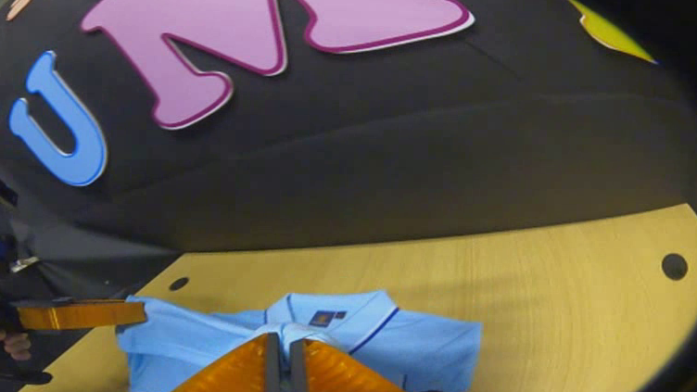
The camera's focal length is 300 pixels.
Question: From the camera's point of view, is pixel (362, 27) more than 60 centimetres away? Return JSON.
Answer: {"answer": false}

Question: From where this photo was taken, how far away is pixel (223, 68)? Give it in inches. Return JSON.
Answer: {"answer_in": 11.8}

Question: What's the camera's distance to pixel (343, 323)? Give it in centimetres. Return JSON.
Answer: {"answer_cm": 35.2}

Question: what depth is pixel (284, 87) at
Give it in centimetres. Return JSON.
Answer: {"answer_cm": 31.6}

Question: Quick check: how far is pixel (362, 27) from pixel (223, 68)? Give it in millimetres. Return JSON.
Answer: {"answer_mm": 169}

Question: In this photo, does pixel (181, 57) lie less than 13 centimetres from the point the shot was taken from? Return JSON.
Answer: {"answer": false}

